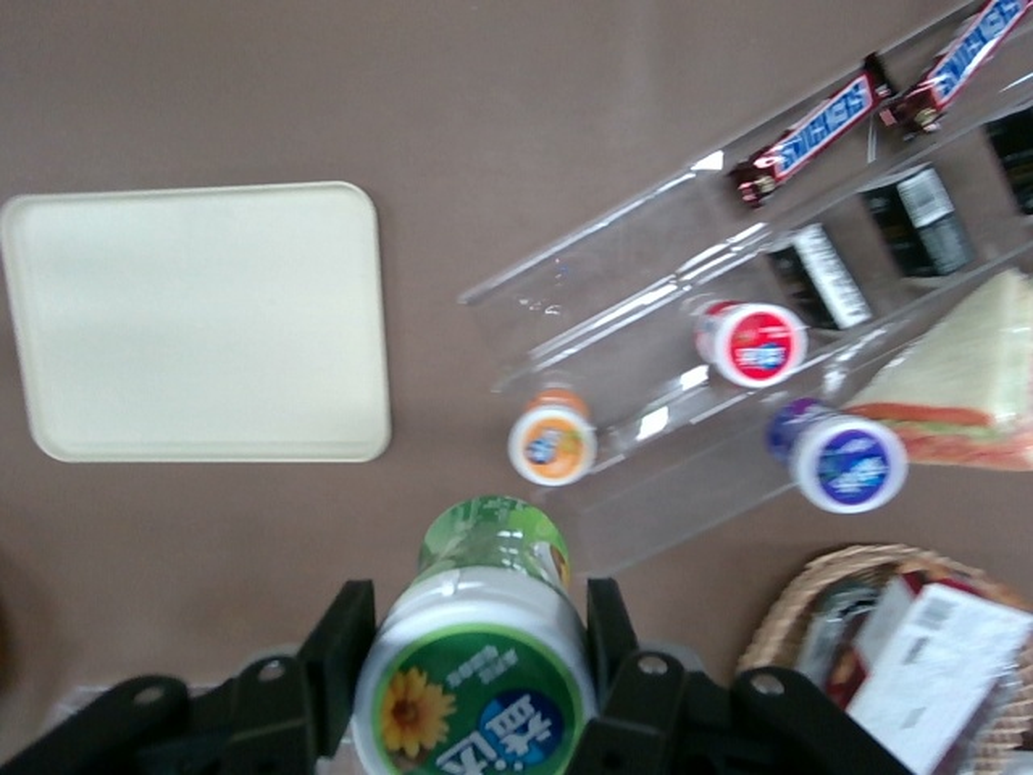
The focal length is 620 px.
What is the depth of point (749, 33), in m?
0.525
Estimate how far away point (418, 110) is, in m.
0.561
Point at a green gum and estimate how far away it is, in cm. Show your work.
Pixel: (478, 656)
Opposite edges: (376, 635), (583, 635)
Size in the image = 583 - 376 = 207 px
Physical size: about 4.4 cm
Distance = focal length * physical size / size in the image = 620 * 4.4 / 207 = 13.2 cm
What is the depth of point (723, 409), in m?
0.578
